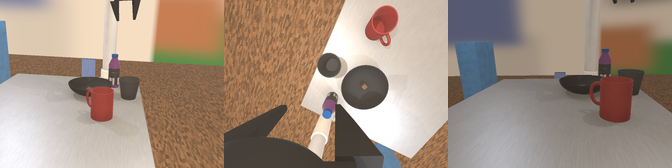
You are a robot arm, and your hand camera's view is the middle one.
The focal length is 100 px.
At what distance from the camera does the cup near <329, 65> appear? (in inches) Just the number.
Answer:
16.5
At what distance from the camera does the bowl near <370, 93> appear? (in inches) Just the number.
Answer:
17.1
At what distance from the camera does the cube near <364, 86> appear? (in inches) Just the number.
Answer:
16.1
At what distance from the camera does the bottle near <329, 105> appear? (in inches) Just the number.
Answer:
13.2
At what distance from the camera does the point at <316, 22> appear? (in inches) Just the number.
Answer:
44.7
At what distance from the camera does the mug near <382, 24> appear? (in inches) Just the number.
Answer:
14.4
